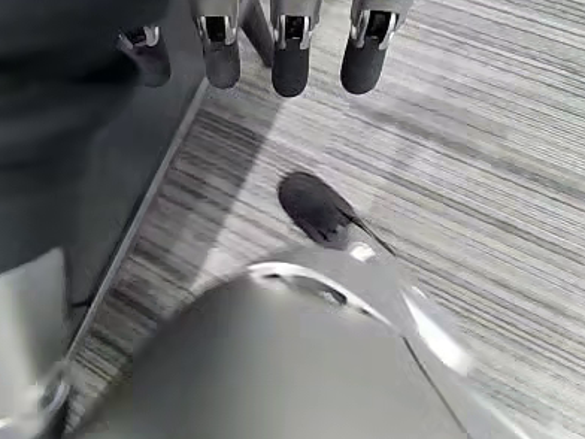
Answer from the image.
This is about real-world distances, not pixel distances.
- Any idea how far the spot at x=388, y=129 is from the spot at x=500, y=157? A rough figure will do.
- 13 centimetres
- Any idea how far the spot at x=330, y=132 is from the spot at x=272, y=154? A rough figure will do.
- 8 centimetres
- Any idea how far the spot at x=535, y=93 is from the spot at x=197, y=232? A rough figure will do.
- 45 centimetres
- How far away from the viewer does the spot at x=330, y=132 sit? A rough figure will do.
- 62 centimetres
